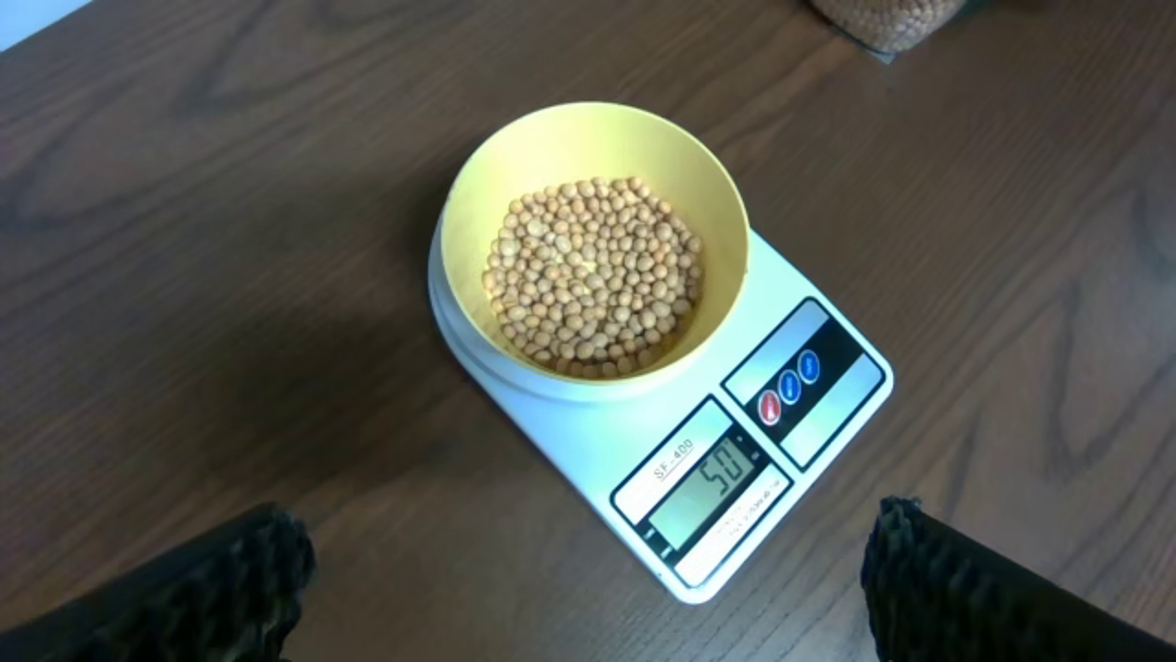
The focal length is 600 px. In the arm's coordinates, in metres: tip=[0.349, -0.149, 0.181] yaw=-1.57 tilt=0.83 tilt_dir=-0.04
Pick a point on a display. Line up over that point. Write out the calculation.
Display: at (724, 469)
Going straight down, the gripper lands at: (570, 558)
Error right in the image ≈ 0.069 m
Error up in the image ≈ 0.038 m
Image right, in the arm's axes = (cos(yaw), sin(yaw)) = (cos(-1.57), sin(-1.57)) = (0.001, -1.000)
Image up, in the arm's axes = (-sin(yaw), cos(yaw)) = (1.000, 0.001)
Move = error right * image right + error up * image up = 0.069 * (0.001, -1.000) + 0.038 * (1.000, 0.001) = (0.038, -0.069) m
New position = tip + move = (0.349, -0.149) + (0.038, -0.069) = (0.387, -0.218) m
Length of the move = sqrt(0.038^2 + (-0.069)^2) = 0.079 m
Already lined up (within 0.02 m)? 0.079 >= 0.02, so no
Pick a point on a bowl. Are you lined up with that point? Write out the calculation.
Bowl: at (577, 140)
Going straight down, the gripper lands at: (570, 558)
Error right in the image ≈ -0.002 m
Error up in the image ≈ 0.173 m
Image right, in the arm's axes = (cos(yaw), sin(yaw)) = (cos(-1.57), sin(-1.57)) = (0.001, -1.000)
Image up, in the arm's axes = (-sin(yaw), cos(yaw)) = (1.000, 0.001)
Move = error right * image right + error up * image up = -0.002 * (0.001, -1.000) + 0.173 * (1.000, 0.001) = (0.173, 0.002) m
New position = tip + move = (0.349, -0.149) + (0.173, 0.002) = (0.522, -0.147) m
Length of the move = sqrt(0.173^2 + 0.002^2) = 0.173 m
Lined up (within 0.02 m)? 0.173 >= 0.02, so no
